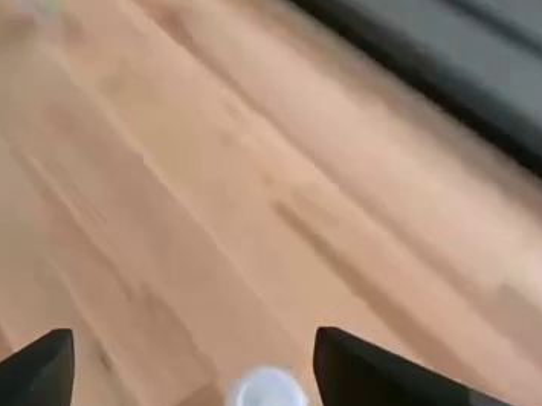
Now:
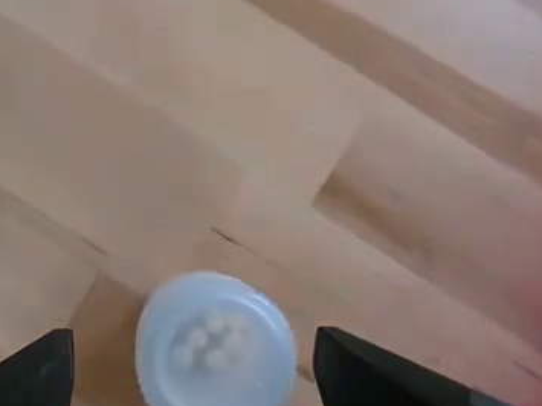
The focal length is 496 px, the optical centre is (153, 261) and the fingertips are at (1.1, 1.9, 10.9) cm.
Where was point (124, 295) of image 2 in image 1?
[218, 396]
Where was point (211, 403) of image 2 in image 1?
out of view
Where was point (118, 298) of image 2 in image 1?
[216, 398]
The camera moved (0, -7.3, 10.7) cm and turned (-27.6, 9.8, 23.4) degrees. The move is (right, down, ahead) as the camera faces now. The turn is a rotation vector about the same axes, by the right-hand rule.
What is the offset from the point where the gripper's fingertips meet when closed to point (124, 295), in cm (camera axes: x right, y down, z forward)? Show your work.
Match in image 1: (218, 396)
Lens distortion: small
With the camera's turn undone = (218, 396) rotated by (27.6, -9.8, -23.4) degrees = (132, 139)
Parallax in y = 139 - 295 = -156 px
Pixels from centre = 139 - 261 = -122 px
Depth = (focal length * move down - pixels from centre * move ahead) / parallax = (496 * (-7.3) - (-122) * 10.7) / (-156) = (-3620.8 - (-1305.4)) / (-156) = -2315.4 / (-156) = 14.8 cm
Right of the camera = (x - centre x) * depth / focal length = (124 - 153) * 14.8 / 496 = -0.9 cm
Down from the camera = (y - centre y) * depth / focal length = (295 - 261) * 14.8 / 496 = 1.0 cm
Offset = (right, down, depth) - fingertips = (-0.9, 1.0, 14.8) - (1.1, 1.9, 10.9) = (-2.0, -0.9, 3.9) cm
Is that point where the fingertips would close? no
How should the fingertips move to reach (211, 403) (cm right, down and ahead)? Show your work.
Match in image 1: out of view, so can't triangulate
Estimated depth: about 9.2 cm
Right of the camera = (x - centre x) * depth / focal length = (211 - 153) * 9.2 / 496 = 1.1 cm
Down from the camera = (y - centre y) * depth / focal length = (403 - 261) * 9.2 / 496 = 2.6 cm
Offset = (right, down, depth) - fingertips = (1.1, 2.6, 9.2) - (1.1, 1.9, 10.9) = (0.0, 0.7, -1.7) cm
Is that point where the fingertips would close? yes
